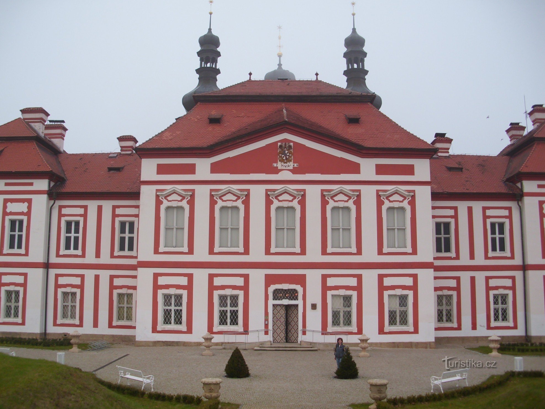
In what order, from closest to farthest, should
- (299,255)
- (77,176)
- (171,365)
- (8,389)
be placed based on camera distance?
(8,389) → (171,365) → (299,255) → (77,176)

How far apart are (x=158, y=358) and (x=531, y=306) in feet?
69.5

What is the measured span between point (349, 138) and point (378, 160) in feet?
6.75

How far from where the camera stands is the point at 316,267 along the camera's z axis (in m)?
26.2

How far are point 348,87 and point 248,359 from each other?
95.5 feet

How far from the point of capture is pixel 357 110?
30.2 metres

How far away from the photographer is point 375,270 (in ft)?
86.5

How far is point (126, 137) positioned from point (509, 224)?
84.3 ft

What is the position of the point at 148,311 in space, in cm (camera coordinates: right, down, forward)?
(-647, 556, 2618)

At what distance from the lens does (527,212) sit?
29718 mm

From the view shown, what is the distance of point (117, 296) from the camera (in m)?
29.5

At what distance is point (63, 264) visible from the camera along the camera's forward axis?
29.6 metres

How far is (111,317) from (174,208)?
308 inches

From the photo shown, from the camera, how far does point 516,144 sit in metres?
33.0

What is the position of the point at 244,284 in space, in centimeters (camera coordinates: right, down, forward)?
(-146, 417, 2613)

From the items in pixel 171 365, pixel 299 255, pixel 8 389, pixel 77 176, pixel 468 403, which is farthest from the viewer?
pixel 77 176

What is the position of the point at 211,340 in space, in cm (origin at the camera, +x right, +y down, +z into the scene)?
(-286, 634, 2336)

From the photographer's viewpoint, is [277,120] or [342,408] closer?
[342,408]

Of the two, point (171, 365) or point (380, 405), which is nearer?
point (380, 405)

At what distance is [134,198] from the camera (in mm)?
30186

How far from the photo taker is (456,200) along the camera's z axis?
3038cm

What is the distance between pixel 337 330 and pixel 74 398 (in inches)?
616

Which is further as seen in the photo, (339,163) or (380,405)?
(339,163)
